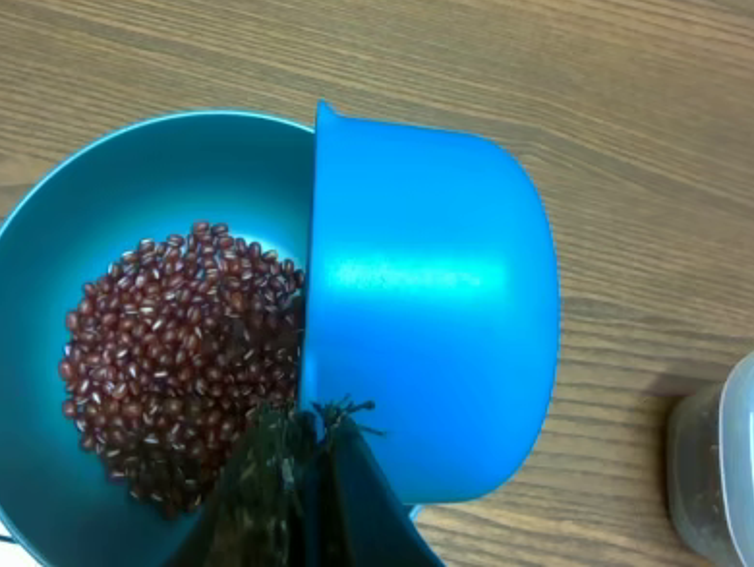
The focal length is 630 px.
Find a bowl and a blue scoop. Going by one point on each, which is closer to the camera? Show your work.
Bowl: pixel (718, 506), depth ≈ 27.8 cm
Blue scoop: pixel (434, 298), depth ≈ 10.5 cm
Depths: 10.5 < 27.8
Closer to the camera: blue scoop
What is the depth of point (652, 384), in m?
0.344
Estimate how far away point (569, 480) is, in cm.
31.6
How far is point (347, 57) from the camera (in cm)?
37.8
